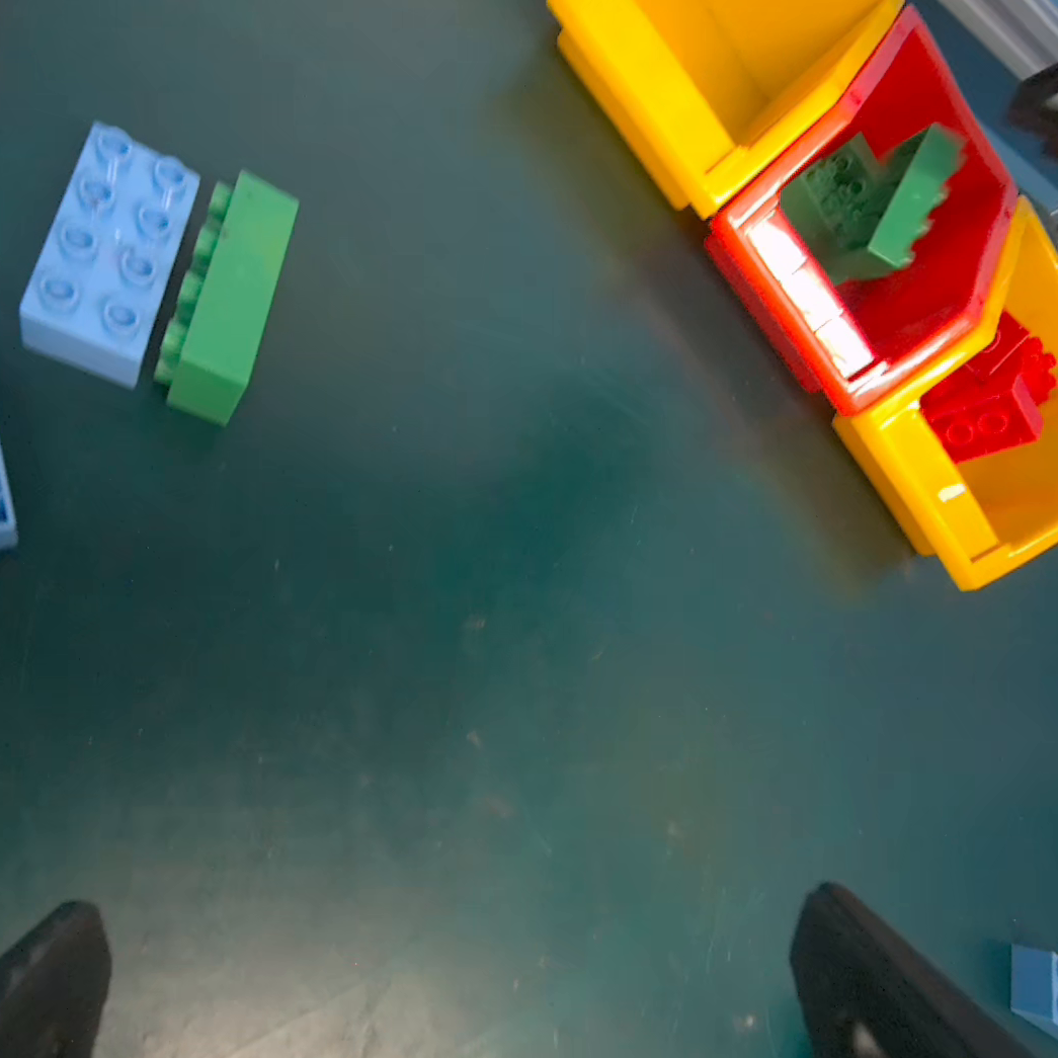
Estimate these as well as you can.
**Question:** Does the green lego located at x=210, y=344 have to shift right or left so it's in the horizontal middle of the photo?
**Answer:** right

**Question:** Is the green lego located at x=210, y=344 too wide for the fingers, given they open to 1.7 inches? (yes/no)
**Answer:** No.

